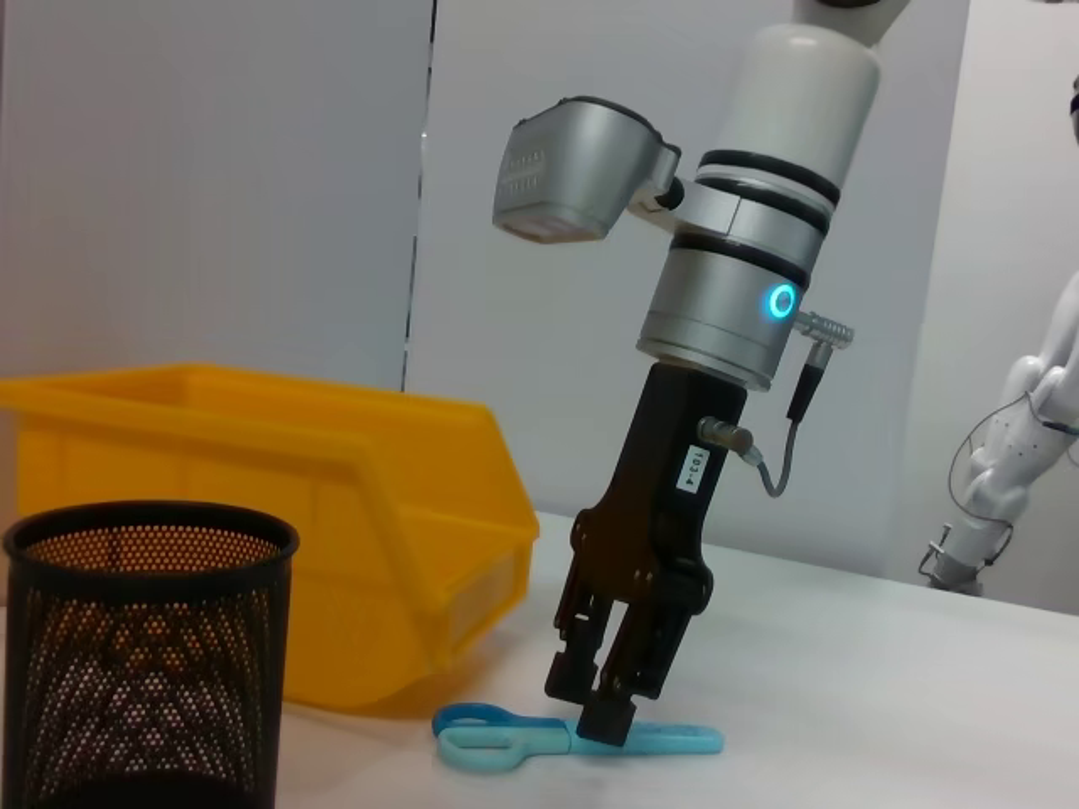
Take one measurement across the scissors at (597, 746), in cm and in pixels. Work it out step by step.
Real size ~ 11.5 cm
Edges: (434, 734), (703, 755)
Size in the image = sqrt((703 - 434)**2 + (755 - 734)**2) = 270 px
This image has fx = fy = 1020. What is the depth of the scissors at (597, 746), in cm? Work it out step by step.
Depth = focal length * real size / size in the image = 1020 * 11.5 / 270 = 43.4 cm
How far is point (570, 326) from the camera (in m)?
0.83
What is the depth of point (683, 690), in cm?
50.2
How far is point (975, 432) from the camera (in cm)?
214.9
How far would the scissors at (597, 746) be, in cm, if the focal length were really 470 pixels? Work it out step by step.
Depth = focal length * real size / size in the image = 470 * 11.5 / 270 = 20.0 cm
